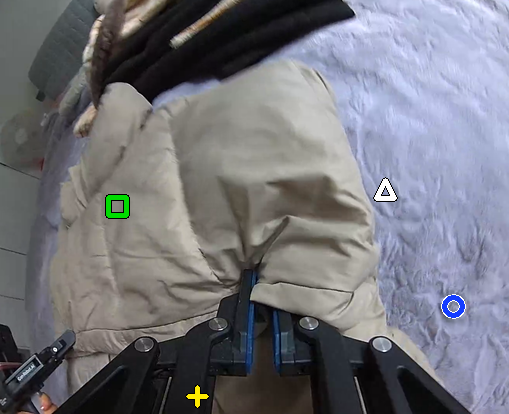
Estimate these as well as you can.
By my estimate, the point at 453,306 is 79 mm from the camera.
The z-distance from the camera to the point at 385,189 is 113 mm.
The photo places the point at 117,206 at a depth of 160 mm.
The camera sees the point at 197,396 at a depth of 45 mm.
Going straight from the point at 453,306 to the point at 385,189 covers 73 mm.
